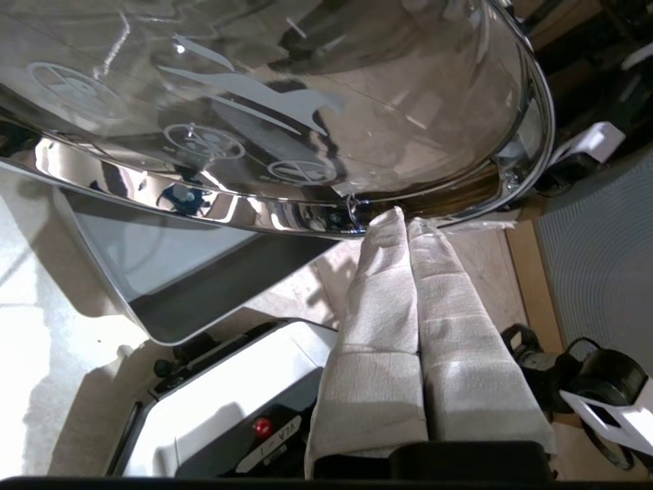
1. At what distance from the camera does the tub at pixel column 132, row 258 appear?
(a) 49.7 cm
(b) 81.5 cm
b
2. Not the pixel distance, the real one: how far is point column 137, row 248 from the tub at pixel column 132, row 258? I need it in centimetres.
2.0 cm.
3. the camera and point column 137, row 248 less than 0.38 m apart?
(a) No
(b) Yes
a
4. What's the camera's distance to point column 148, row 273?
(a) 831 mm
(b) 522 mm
a
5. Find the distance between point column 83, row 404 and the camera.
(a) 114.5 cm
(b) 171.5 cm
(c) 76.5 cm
c
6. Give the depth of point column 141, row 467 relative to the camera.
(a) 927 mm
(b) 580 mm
b
